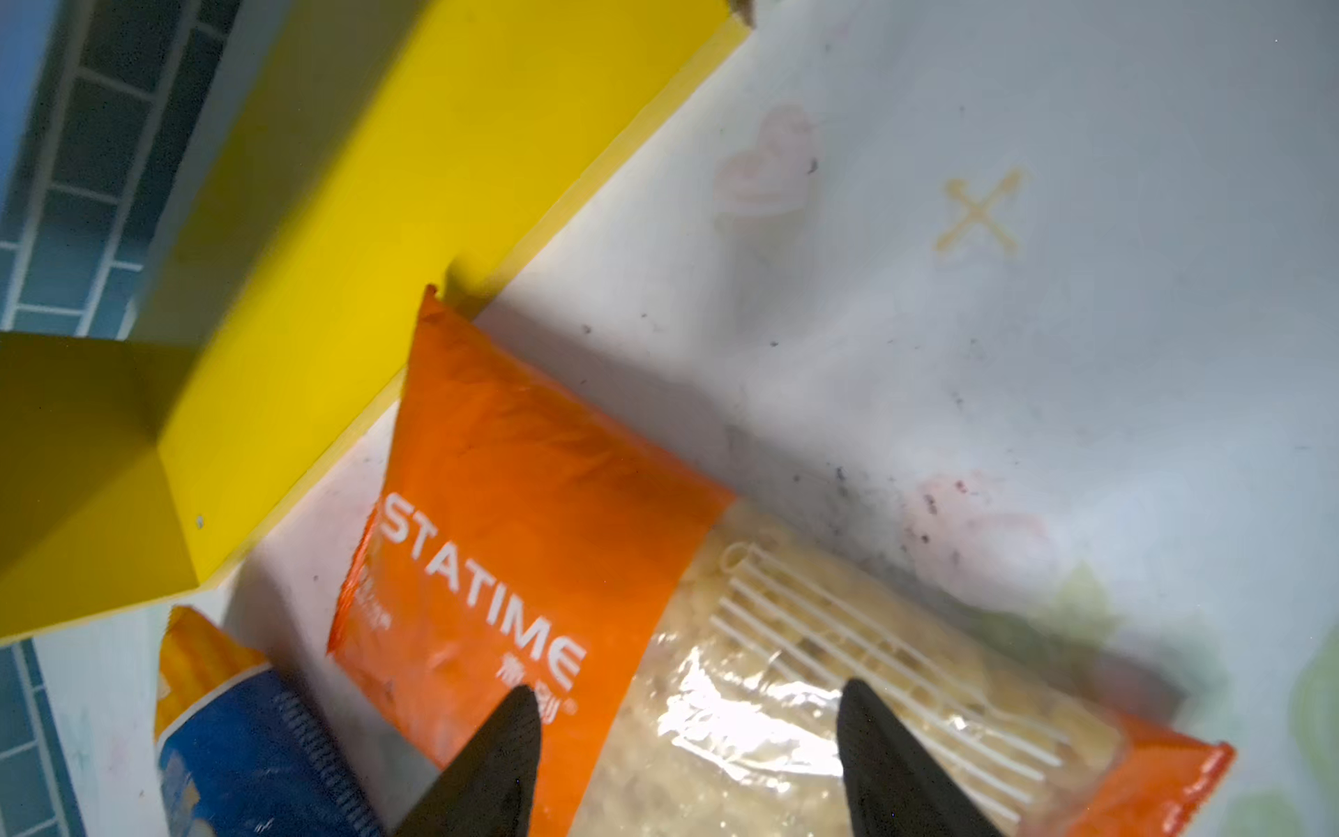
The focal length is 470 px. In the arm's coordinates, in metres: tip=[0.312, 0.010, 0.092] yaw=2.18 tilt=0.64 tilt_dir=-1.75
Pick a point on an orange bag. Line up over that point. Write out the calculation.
Orange bag: at (560, 565)
Spot straight below the gripper: (730, 643)
Error right in the image ≈ -0.051 m
Error up in the image ≈ 0.014 m
Image right, in the arm's axes = (cos(yaw), sin(yaw)) = (cos(2.18), sin(2.18)) = (-0.572, 0.820)
Image up, in the arm's axes = (-sin(yaw), cos(yaw)) = (-0.820, -0.572)
Move = error right × image right + error up × image up = -0.051 × (-0.572, 0.820) + 0.014 × (-0.820, -0.572) = (0.018, -0.050) m
Target = tip + move = (0.312, 0.010) + (0.018, -0.050) = (0.330, -0.040) m
Length of the move = √(0.018² + (-0.050)²) = 0.053 m
Already lined up (within 0.02 m)? 0.053 ≥ 0.02, so no
